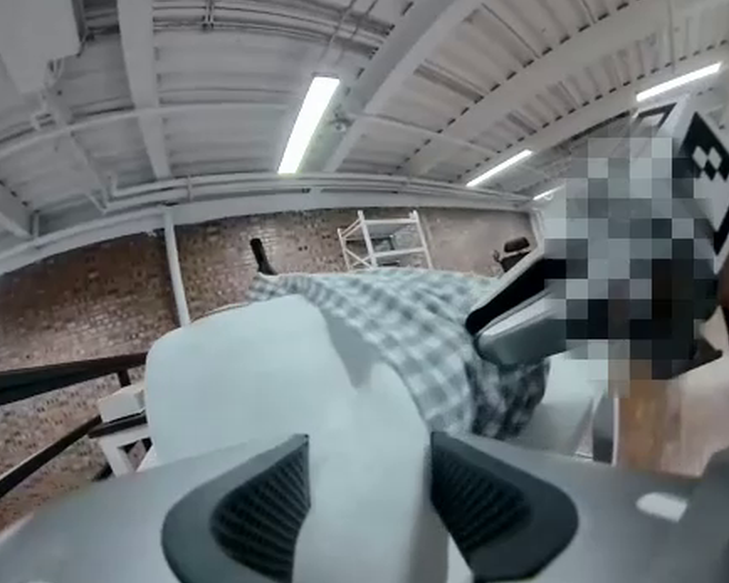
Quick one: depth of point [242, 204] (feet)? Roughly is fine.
The camera is 10 feet from point [242, 204].
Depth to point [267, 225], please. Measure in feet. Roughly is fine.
It's roughly 10 feet from the lens.
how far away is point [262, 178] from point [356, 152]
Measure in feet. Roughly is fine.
~4 feet
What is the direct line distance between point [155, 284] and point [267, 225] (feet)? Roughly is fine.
roughly 5 feet
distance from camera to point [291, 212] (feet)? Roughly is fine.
About 11 feet.
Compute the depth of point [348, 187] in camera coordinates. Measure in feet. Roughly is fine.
Close to 12 feet.
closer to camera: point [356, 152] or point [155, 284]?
Point [155, 284] is closer.
